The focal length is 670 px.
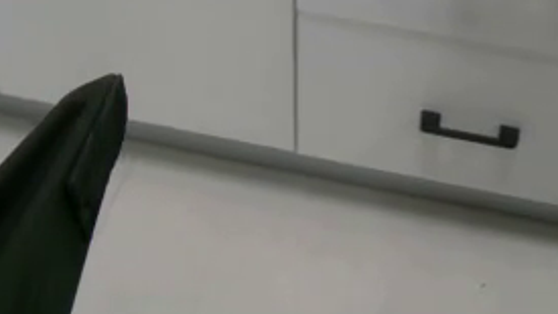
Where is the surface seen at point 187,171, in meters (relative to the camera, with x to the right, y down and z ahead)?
(-0.118, 0.019, 0.907)

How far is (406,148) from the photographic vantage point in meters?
0.740

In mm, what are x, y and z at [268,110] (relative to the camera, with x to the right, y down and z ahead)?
(-9, -52, 755)

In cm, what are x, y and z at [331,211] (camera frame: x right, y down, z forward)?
(7.1, 7.1, 86.2)

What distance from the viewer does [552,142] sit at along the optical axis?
672mm

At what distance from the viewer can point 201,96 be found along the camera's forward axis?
0.769m

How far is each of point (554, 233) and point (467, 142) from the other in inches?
8.96

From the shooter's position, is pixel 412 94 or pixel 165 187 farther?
pixel 165 187

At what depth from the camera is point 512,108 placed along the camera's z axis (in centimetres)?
65.2

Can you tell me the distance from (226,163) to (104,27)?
0.861 feet

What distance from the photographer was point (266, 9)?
647 mm

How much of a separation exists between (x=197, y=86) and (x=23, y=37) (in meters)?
0.207

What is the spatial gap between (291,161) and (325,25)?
0.281 metres

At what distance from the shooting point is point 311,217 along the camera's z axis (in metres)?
0.856

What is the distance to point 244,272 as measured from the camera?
81.3cm

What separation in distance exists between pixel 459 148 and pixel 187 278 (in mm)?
353

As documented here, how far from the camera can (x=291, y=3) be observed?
63.4cm

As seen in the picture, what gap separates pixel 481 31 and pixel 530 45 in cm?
4.6

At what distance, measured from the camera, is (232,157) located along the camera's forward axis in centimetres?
91.1

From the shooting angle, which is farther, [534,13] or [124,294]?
[124,294]

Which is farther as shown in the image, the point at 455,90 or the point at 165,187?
the point at 165,187
